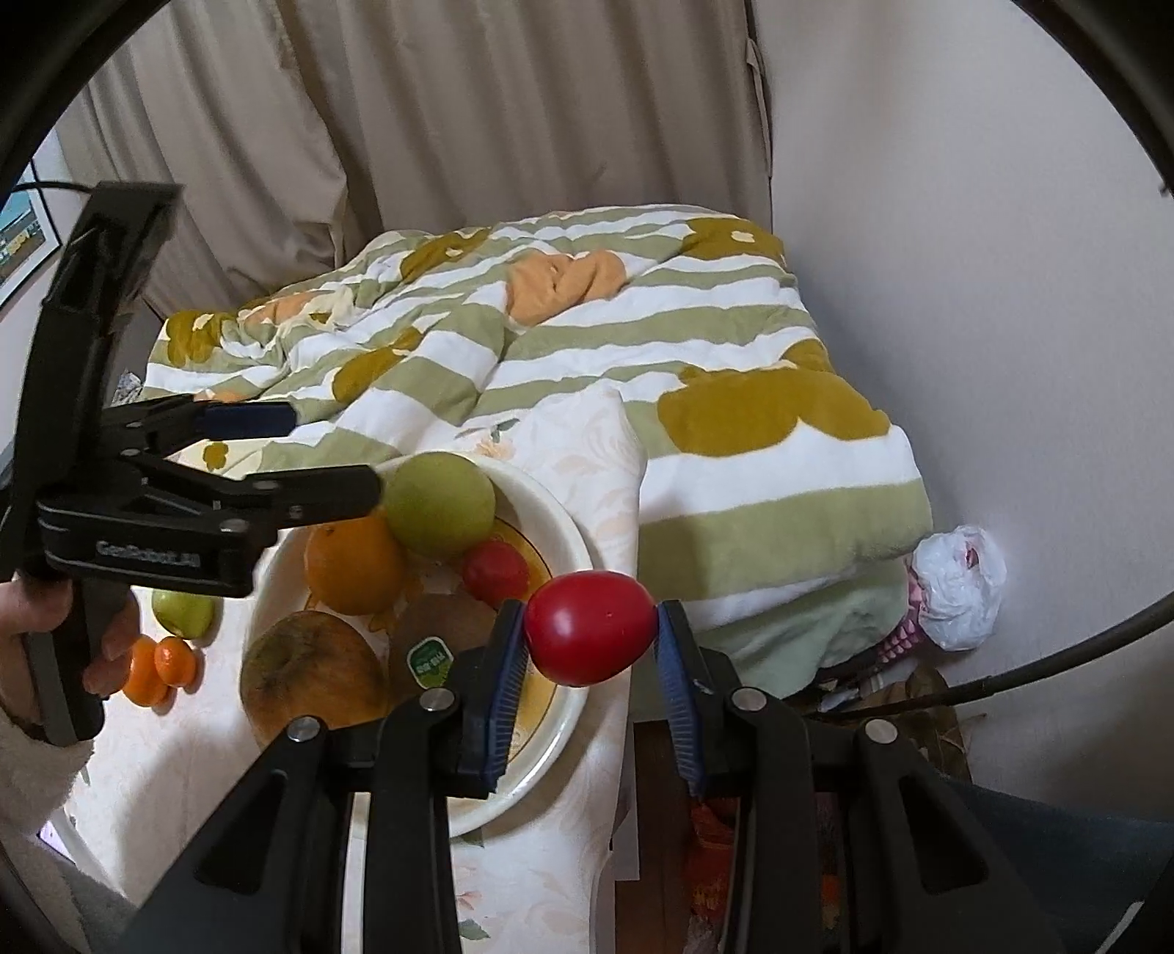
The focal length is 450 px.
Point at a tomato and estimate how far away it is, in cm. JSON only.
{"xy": [588, 624], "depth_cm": 10.5}
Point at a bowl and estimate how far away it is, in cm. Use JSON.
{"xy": [527, 505], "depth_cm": 21.7}
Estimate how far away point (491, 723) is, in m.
0.073
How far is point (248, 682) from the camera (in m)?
0.138
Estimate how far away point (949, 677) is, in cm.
46.6
